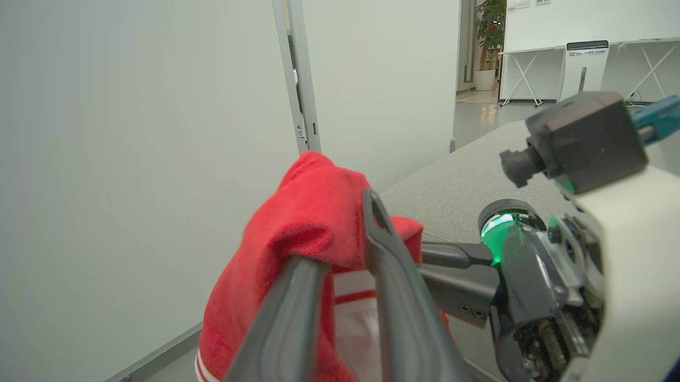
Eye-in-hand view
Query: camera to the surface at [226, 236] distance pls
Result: 24.8in
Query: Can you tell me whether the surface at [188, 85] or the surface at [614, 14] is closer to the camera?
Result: the surface at [188, 85]
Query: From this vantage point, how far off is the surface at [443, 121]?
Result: 49.6in
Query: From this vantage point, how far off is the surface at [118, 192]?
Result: 18.2in
